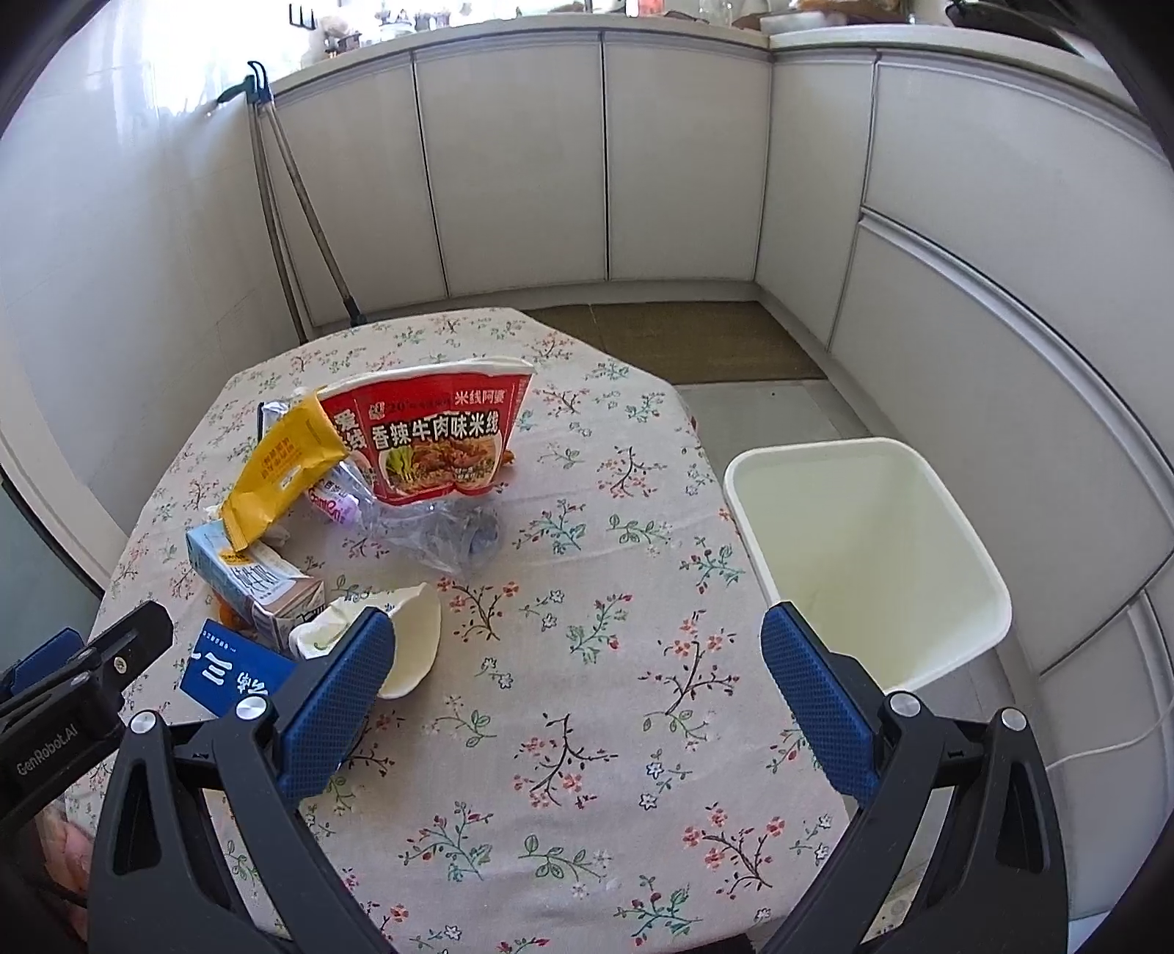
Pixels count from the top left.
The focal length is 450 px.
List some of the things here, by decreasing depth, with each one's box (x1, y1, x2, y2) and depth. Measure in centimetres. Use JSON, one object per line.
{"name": "brown floor mat", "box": [527, 302, 825, 385], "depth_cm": 98.5}
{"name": "white plastic bin", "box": [724, 438, 1011, 692], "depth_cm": 41.2}
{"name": "yellow snack wrapper", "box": [221, 395, 348, 552], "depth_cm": 29.4}
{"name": "red instant noodle package", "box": [318, 358, 533, 506], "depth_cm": 26.0}
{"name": "blue drink carton", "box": [186, 520, 326, 655], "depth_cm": 23.7}
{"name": "blue card", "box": [180, 620, 296, 716], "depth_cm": 19.6}

